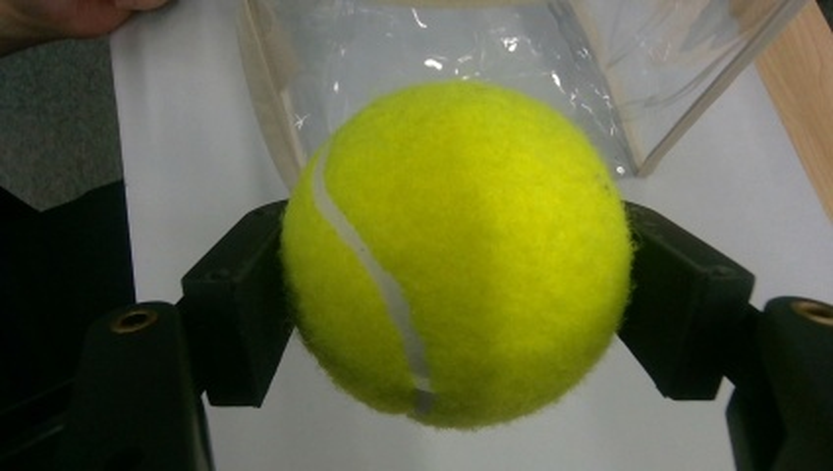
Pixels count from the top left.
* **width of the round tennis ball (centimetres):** 6.3
